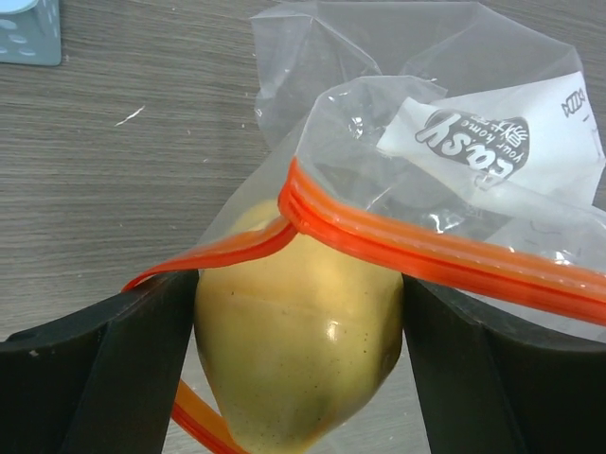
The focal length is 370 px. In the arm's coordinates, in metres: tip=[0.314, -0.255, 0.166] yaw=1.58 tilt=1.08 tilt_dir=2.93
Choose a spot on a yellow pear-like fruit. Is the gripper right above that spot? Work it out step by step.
Yellow pear-like fruit: at (299, 323)
Spot straight below the gripper: (297, 270)
Gap right in the picture ≈ -0.014 m
Gap up in the picture ≈ -0.017 m
Picture right, in the arm's axes = (cos(yaw), sin(yaw)) = (cos(1.58), sin(1.58)) = (-0.009, 1.000)
Picture up, in the arm's axes = (-sin(yaw), cos(yaw)) = (-1.000, -0.009)
Move = gap right * picture right + gap up * picture up = -0.014 * (-0.009, 1.000) + (-0.017) * (-1.000, -0.009) = (0.017, -0.014) m
Target = tip + move = (0.314, -0.255) + (0.017, -0.014) = (0.331, -0.269) m
Distance to move = sqrt(0.017^2 + (-0.014)^2) = 0.022 m
Lined up (within 0.02 m)? 0.022 >= 0.02, so no
